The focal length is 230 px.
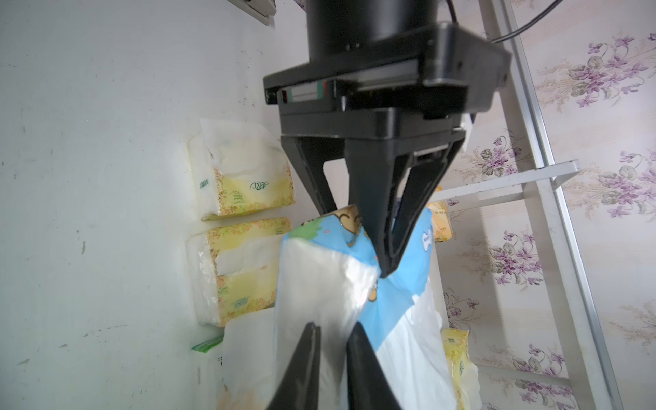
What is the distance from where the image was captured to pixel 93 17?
0.230 m

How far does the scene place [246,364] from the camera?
0.237m

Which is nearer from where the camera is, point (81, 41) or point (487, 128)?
point (81, 41)

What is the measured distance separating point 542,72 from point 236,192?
0.662 metres

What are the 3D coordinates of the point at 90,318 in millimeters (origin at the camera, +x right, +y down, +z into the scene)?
(-200, 89, 192)

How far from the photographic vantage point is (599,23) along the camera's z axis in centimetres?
44.7

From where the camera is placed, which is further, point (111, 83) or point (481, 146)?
point (481, 146)

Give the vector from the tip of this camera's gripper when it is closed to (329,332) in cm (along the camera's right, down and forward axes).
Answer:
(-0.1, -0.3, -0.4)

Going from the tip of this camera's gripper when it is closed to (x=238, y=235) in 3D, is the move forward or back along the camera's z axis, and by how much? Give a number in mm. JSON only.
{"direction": "forward", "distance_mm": 164}

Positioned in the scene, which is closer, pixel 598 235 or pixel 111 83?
pixel 111 83

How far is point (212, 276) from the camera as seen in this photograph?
0.765ft

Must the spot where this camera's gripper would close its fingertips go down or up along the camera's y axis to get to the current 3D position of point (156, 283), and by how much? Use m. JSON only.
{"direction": "down", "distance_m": 0.025}

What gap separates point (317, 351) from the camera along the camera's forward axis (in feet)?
0.273

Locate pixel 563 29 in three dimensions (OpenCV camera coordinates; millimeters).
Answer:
(485, -338, 477)

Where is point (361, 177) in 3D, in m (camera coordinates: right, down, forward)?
(0.014, -0.011, 0.104)

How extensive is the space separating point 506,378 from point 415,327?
60.6cm

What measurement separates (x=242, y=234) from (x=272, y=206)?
0.057 m

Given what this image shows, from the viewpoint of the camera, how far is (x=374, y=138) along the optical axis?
8.9cm

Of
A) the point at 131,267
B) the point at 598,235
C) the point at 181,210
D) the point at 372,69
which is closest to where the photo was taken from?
the point at 372,69

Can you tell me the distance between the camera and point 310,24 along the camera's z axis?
11.1cm

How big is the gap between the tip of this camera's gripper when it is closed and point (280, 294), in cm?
2.8

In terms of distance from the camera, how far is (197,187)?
10.63 inches

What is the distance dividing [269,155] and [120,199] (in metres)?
0.163

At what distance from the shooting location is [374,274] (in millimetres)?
101

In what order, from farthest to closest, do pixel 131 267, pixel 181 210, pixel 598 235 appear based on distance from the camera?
pixel 598 235, pixel 181 210, pixel 131 267

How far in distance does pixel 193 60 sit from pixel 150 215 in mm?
202

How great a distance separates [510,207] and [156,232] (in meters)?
0.663
